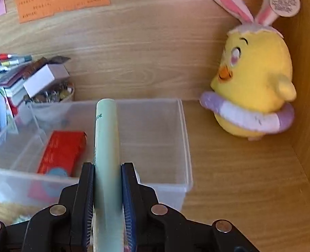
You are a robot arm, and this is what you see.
What's the distance to the pale green tube near <106, 164> from the camera position in inches?

4.4

Depth estimate for the red packet near <63, 152>, please. (Unit: inches)

11.5

Please report how much more distance separates the camera from pixel <274, 153> than from pixel <116, 114>. (Unit: inches)

6.6

Distance of pixel <138, 91> from the lens in inches?

17.4

Which is at less depth: pixel <204, 115> or pixel <213, 94>?

pixel <213, 94>

Between the pale green tube near <106, 164> and the red packet near <63, 152>, what's the distance in inches?

8.4

